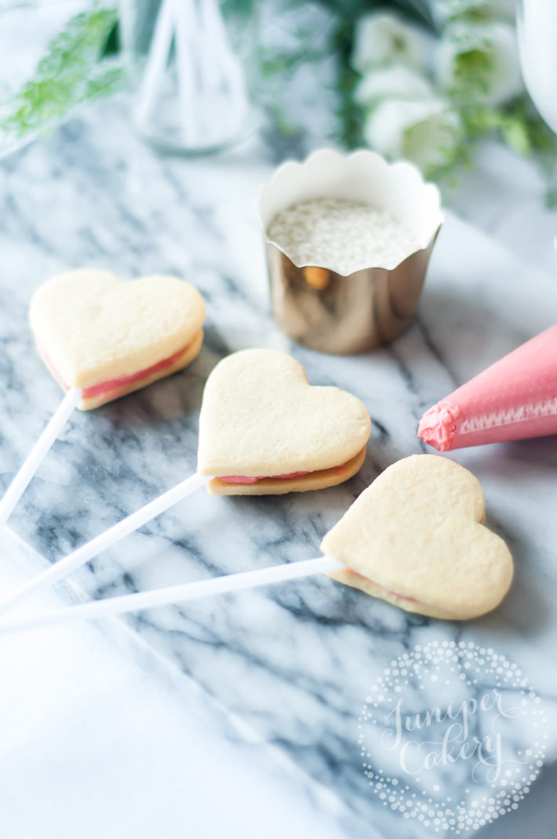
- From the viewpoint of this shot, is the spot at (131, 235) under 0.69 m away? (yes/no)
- Yes.
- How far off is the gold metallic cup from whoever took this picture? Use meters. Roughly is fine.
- 0.36 m.
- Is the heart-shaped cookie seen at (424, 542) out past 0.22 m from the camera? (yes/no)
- Yes.
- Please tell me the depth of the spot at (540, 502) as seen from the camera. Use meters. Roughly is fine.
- 0.35 m.
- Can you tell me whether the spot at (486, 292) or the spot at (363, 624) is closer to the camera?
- The spot at (363, 624).
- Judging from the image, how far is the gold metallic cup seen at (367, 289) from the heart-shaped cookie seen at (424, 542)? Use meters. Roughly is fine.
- 0.09 m.
